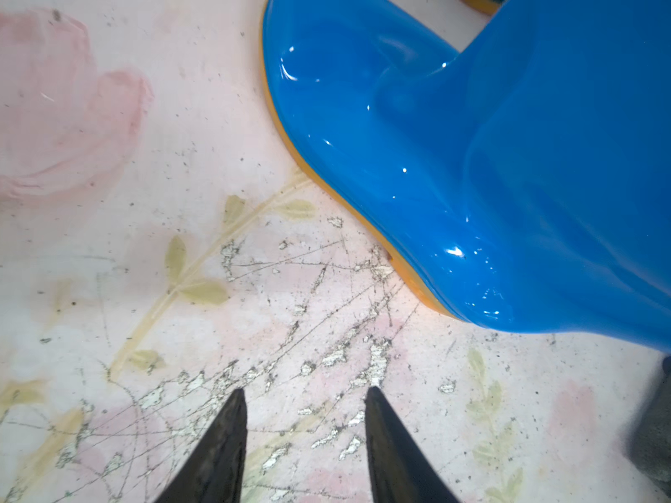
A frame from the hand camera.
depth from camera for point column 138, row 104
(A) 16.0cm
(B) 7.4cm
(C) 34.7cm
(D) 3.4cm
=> A
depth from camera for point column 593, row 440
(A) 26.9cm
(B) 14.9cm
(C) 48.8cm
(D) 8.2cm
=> A
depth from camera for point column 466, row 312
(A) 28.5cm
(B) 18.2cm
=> B
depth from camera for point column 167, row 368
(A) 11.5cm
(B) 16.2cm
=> B
